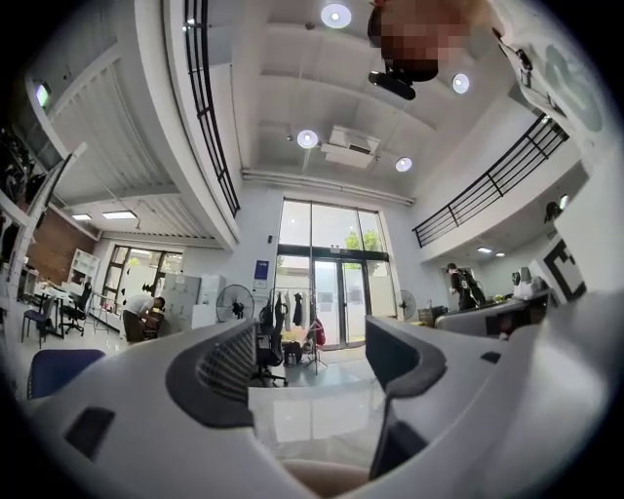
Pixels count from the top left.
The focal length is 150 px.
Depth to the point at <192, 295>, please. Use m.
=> 2.44 metres
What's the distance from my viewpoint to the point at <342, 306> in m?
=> 3.75 metres
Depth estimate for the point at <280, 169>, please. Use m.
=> 4.60 metres
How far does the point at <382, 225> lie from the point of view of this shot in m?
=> 5.06 metres
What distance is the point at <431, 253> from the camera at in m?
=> 4.35 metres
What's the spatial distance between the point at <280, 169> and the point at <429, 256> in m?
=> 6.00 metres
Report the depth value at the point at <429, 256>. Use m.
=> 4.41 metres
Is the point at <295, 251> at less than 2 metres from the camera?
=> no
